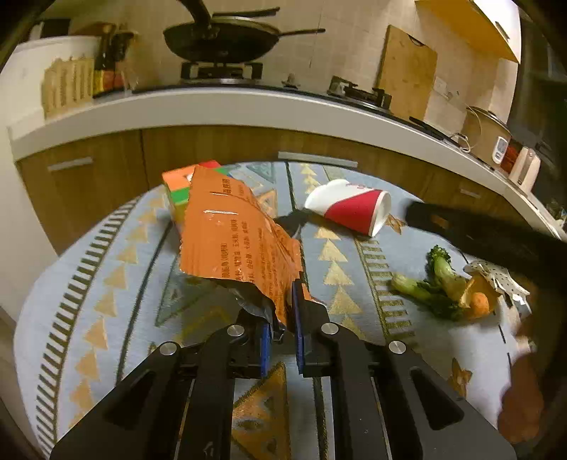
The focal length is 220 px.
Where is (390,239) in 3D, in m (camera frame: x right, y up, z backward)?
(0.122, -0.005, -0.227)

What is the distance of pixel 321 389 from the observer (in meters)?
0.110

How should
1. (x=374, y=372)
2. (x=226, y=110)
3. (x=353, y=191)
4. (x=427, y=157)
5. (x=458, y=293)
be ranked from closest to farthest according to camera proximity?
(x=374, y=372), (x=458, y=293), (x=353, y=191), (x=226, y=110), (x=427, y=157)

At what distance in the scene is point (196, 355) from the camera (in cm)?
6.7

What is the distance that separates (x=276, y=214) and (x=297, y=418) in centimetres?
18.9

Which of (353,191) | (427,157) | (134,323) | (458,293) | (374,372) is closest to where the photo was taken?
(374,372)

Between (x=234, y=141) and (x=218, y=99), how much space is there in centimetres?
7.2

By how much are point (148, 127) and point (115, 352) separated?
307 millimetres

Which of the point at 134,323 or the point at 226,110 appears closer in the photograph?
the point at 134,323

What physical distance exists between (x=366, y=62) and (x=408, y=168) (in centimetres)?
65.4

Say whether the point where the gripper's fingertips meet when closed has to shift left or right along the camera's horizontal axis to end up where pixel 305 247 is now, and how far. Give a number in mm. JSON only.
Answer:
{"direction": "right", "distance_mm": 21}

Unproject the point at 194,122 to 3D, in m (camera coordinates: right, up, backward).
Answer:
(-0.127, 0.161, -0.265)

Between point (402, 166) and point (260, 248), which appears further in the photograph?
point (402, 166)

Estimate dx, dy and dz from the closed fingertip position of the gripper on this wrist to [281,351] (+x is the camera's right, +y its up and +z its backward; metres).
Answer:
(-0.001, -0.041, 0.003)

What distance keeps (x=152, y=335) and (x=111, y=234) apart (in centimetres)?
12.6

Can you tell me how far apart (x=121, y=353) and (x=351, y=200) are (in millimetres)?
236

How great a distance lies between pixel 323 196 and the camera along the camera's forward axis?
22.1cm

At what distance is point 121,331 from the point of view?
113mm

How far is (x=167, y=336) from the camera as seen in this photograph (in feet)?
0.395

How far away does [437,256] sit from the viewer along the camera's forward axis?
7.58 inches

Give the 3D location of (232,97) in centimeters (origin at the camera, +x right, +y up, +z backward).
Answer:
(-7.0, 18.9, -25.2)

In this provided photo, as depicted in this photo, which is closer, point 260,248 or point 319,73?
point 260,248

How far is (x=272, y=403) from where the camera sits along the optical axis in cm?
10.1

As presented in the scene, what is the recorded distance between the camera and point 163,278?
154 millimetres

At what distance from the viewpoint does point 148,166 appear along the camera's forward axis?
30.4cm

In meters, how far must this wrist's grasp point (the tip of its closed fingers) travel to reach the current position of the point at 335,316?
0.051

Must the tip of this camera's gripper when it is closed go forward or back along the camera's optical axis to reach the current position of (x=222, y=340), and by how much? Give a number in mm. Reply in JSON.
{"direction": "back", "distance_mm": 61}
